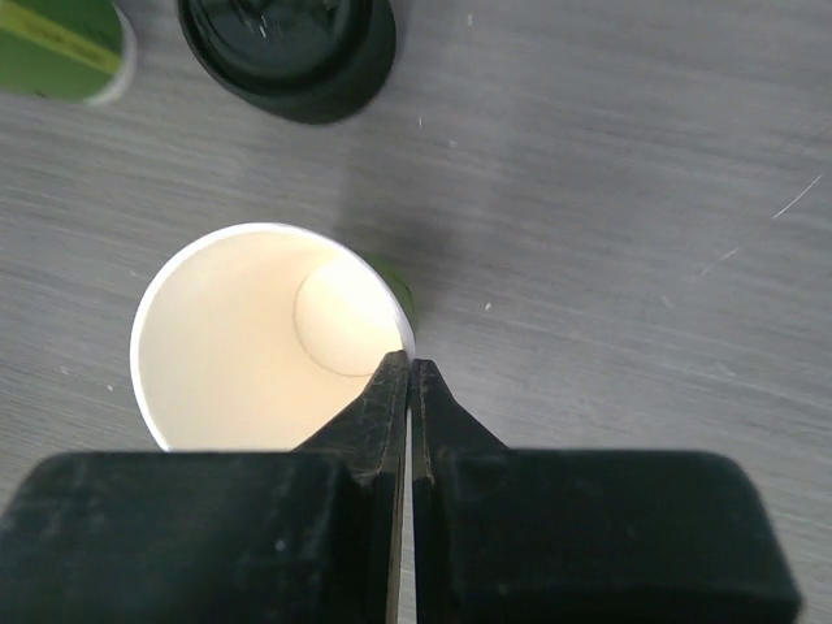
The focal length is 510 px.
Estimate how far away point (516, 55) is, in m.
0.266
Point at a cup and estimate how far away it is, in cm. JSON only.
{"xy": [267, 324], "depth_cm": 19.3}
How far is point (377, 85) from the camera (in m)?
0.271
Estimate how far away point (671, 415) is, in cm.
27.9
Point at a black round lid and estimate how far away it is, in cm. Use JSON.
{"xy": [267, 42], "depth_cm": 21.5}
